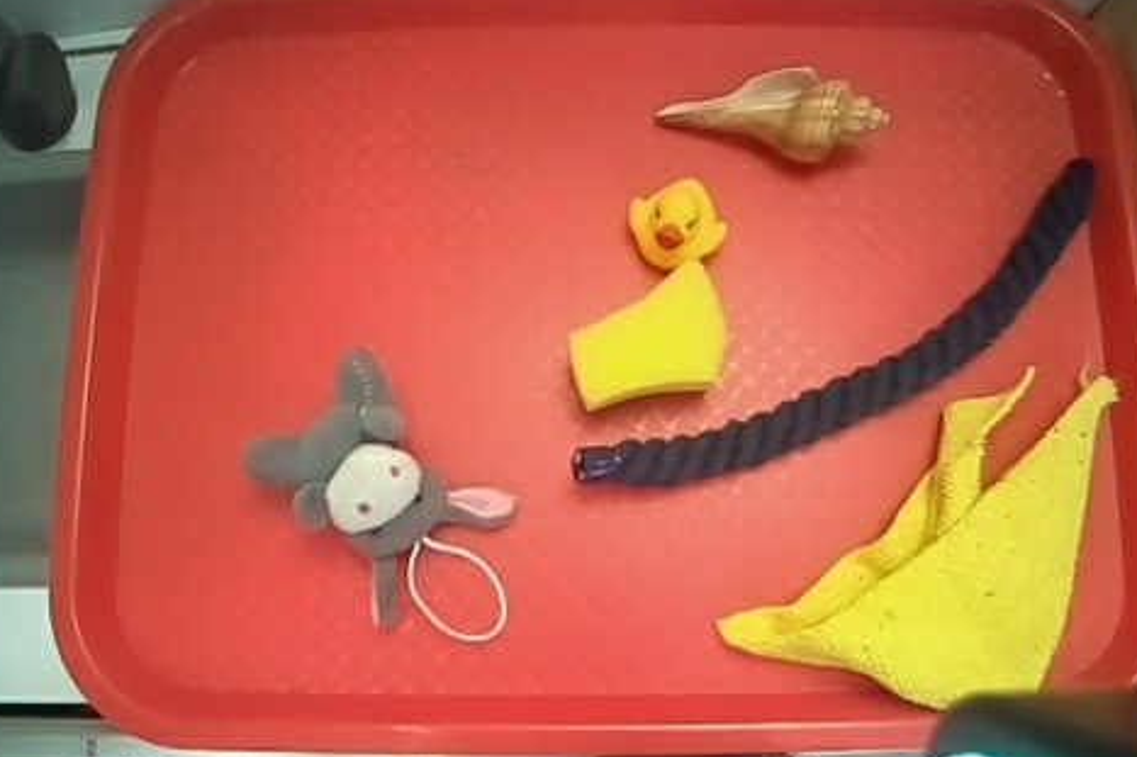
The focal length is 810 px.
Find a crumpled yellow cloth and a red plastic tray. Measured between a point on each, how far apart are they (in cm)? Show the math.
Crumpled yellow cloth: pixel (958, 563), depth ~ 27.9 cm
Red plastic tray: pixel (322, 115), depth ~ 31.5 cm
Gap across the image ~ 29.6 cm
Depth gap = 31.5 - 27.9 = 3.6 cm
Total distance = sqrt(gap across the image**2 + depth gap**2) = sqrt(29.6**2 + 3.6**2) = 29.8 cm
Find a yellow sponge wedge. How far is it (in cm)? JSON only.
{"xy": [648, 344], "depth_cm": 27.6}
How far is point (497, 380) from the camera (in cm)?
30.4
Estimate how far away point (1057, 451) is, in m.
0.282
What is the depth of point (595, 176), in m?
0.314
